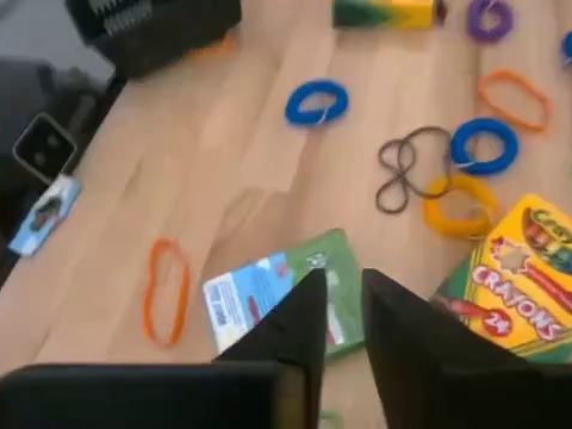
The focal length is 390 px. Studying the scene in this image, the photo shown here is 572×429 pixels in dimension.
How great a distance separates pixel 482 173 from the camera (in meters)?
0.28

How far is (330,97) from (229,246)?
160 millimetres

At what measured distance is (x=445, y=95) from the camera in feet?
1.06

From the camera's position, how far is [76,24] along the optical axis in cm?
35.8

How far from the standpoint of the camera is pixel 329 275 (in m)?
0.24

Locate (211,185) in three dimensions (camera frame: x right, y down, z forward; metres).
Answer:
(-0.059, -0.023, 0.317)

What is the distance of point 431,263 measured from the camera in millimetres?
256

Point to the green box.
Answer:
[279, 298]

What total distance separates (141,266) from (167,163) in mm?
92

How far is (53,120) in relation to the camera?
323 millimetres

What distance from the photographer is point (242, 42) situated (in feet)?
1.30

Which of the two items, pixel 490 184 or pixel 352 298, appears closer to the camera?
pixel 352 298

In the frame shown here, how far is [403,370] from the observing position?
73 millimetres

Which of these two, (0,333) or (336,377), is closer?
(336,377)

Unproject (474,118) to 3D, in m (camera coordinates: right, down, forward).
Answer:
(0.156, -0.079, 0.308)

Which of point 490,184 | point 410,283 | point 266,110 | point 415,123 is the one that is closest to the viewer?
point 410,283

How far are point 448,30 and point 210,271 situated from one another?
0.31 metres

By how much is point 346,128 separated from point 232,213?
0.12 m
